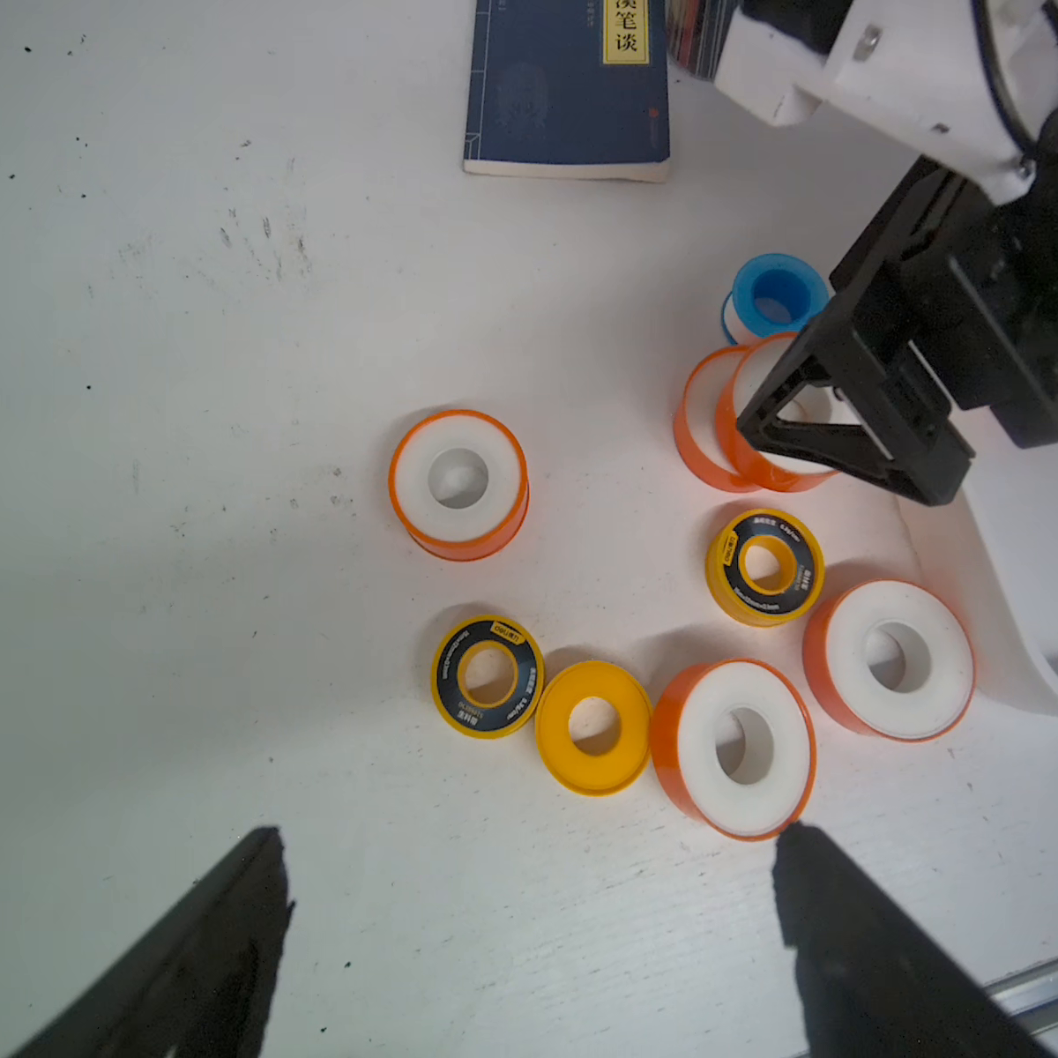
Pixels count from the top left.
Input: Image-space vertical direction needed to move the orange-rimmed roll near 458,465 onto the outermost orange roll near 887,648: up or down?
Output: down
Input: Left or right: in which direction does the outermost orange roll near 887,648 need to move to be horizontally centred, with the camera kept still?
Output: left
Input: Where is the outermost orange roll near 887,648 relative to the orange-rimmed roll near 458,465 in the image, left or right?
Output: right
